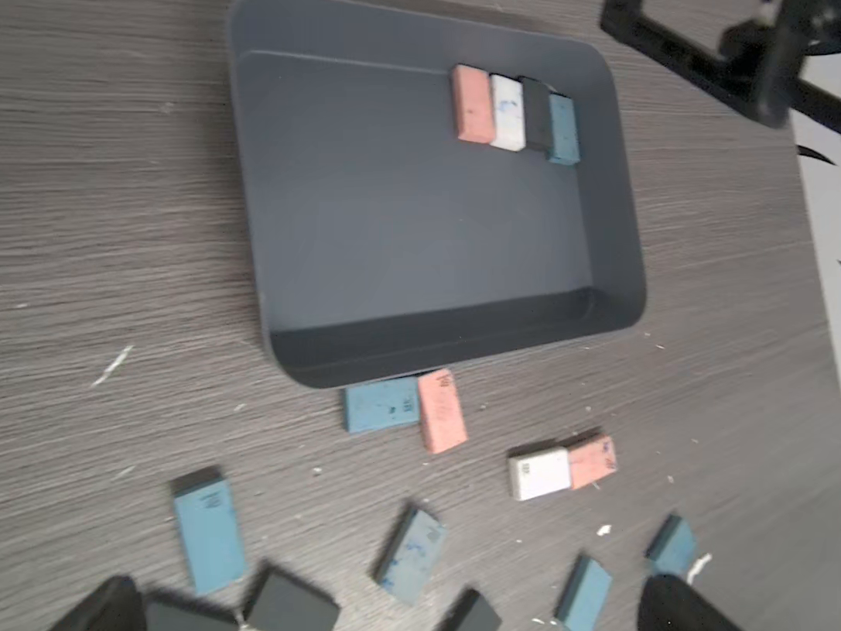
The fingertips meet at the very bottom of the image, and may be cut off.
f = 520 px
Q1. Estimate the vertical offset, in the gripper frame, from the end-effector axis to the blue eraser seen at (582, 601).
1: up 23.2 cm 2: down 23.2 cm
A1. 2

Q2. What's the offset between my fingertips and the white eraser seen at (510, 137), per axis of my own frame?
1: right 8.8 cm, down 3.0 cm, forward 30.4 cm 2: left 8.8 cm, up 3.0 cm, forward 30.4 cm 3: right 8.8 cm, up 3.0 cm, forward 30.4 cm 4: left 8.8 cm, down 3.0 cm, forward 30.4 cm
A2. 3

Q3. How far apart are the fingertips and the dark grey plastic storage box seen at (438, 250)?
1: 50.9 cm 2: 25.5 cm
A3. 2

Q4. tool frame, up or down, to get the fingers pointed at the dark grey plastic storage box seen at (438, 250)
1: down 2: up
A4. 1

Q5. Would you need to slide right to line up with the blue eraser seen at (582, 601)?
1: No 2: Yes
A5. 2

